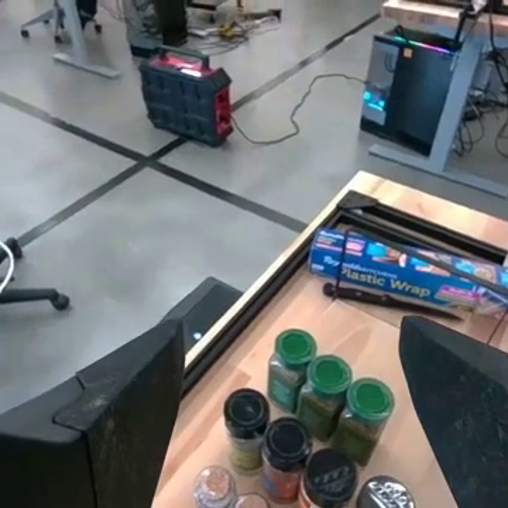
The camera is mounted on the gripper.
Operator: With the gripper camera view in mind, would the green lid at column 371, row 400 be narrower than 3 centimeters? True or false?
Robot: False.
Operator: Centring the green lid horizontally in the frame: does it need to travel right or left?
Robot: Left.
